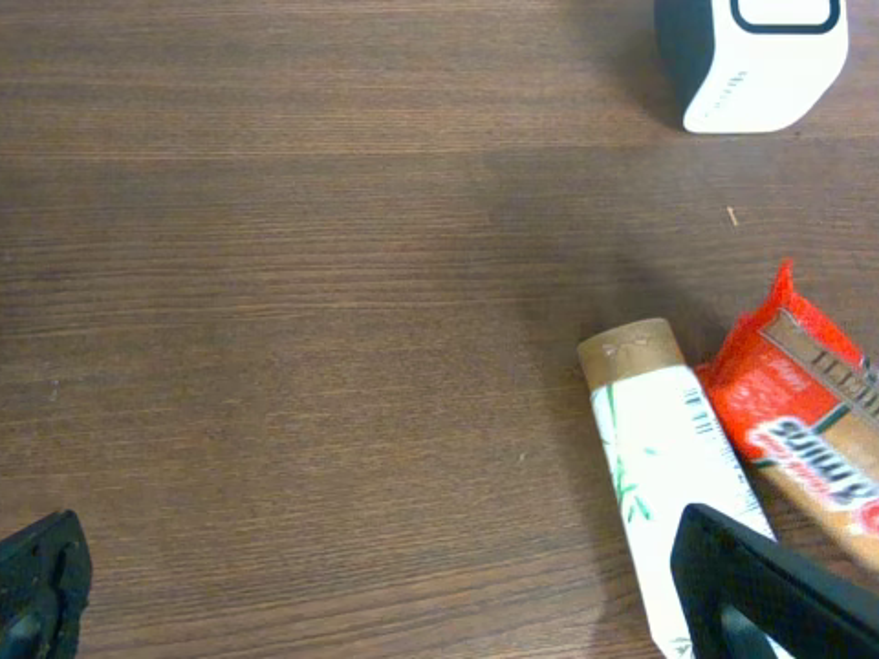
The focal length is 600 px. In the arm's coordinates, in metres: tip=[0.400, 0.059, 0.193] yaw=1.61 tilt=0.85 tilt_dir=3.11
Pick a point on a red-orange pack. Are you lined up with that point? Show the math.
Red-orange pack: pixel (856, 451)
Where the gripper would land, going straight down: (344, 562)
Offset right in the picture ≈ 0.224 m
Offset up in the picture ≈ 0.047 m
Picture right, in the arm's axes = (cos(yaw), sin(yaw)) = (cos(1.61), sin(1.61)) = (-0.039, 0.999)
Picture up, in the arm's axes = (-sin(yaw), cos(yaw)) = (-0.999, -0.039)
Move = offset right * picture right + offset up * picture up = 0.224 * (-0.039, 0.999) + 0.047 * (-0.999, -0.039) = (-0.056, 0.222) m
Goal = tip + move = (0.400, 0.059) + (-0.056, 0.222) = (0.344, 0.281) m
Length of the move = sqrt((-0.056)^2 + 0.222^2) = 0.229 m
Lined up (within 0.02 m)? 0.229 >= 0.02, so no
